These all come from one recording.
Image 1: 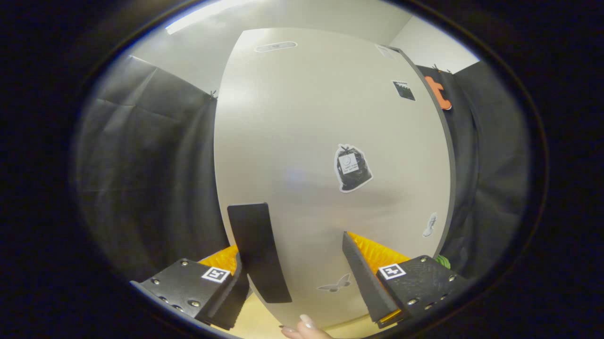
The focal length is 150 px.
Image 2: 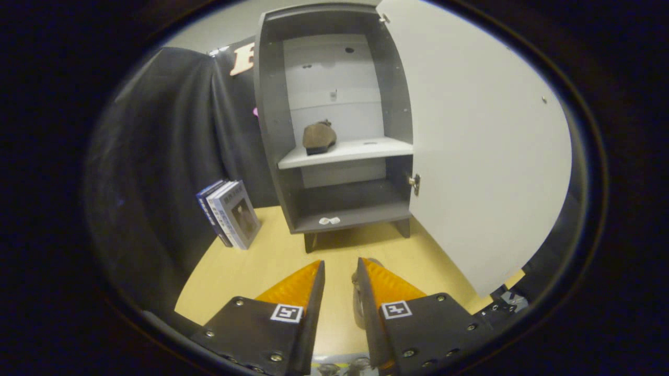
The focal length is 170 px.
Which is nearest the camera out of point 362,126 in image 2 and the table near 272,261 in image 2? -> table near 272,261 in image 2
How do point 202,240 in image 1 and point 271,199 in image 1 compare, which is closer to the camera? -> point 271,199 in image 1
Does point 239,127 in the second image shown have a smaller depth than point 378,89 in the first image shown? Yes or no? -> No.
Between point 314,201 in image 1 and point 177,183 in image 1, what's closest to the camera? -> point 314,201 in image 1
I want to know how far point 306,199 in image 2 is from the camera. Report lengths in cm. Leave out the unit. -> 60.7
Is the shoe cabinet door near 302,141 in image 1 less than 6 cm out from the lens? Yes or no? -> No.
